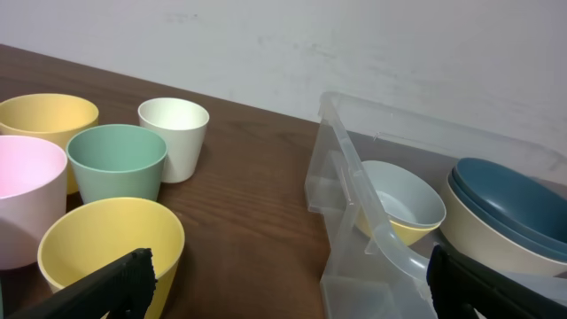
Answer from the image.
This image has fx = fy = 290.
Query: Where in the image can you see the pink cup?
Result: <27, 195>
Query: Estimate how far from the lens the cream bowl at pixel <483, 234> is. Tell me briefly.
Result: Measured from the camera, the cream bowl at pixel <483, 234> is 31.5 cm away.
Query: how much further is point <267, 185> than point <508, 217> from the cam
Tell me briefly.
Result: The distance from the camera to point <267, 185> exceeds that to point <508, 217> by 9.4 cm.
